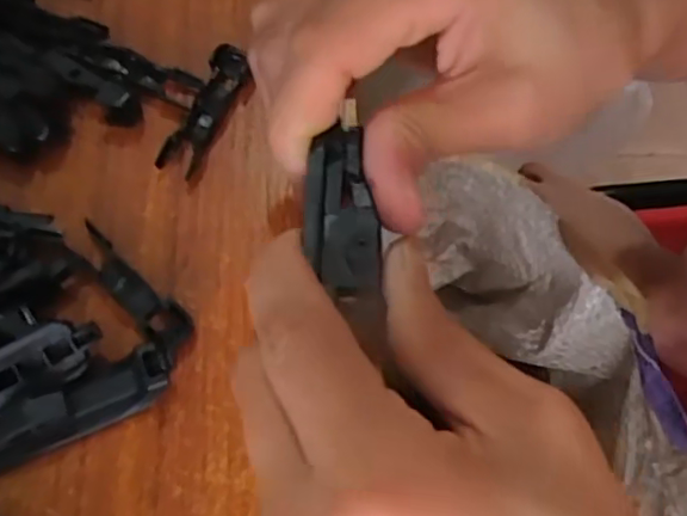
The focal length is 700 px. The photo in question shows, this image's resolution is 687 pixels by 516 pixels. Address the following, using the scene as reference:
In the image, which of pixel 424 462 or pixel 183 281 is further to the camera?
pixel 183 281

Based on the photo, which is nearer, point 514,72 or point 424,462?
point 424,462

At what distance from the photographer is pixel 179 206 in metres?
0.25

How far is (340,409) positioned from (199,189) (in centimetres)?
15.2

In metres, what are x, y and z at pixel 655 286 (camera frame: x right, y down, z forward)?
(0.167, 0.015, 0.376)

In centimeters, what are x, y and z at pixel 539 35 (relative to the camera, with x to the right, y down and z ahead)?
(4.7, -5.3, 16.9)

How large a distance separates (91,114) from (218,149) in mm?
51

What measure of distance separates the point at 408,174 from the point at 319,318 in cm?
4.3

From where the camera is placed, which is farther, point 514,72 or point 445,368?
point 514,72

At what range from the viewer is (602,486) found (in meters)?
0.13

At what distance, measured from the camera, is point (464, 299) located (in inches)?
15.05

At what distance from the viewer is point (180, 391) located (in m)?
0.23

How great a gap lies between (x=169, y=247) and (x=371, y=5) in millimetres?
123

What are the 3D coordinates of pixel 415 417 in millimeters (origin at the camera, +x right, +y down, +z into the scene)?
(13, 28, 125)

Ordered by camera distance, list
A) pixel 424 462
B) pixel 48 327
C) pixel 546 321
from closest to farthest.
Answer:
pixel 424 462 → pixel 48 327 → pixel 546 321

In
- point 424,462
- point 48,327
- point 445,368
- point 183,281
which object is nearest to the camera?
point 424,462

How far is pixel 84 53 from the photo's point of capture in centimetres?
26.6

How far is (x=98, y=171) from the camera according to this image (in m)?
0.26

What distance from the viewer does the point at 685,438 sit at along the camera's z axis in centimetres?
22.0

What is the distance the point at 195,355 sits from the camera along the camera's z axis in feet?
0.76

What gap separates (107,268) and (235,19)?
0.11 metres

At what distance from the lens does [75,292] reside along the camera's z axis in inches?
9.34

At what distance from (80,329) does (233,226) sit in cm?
6.2
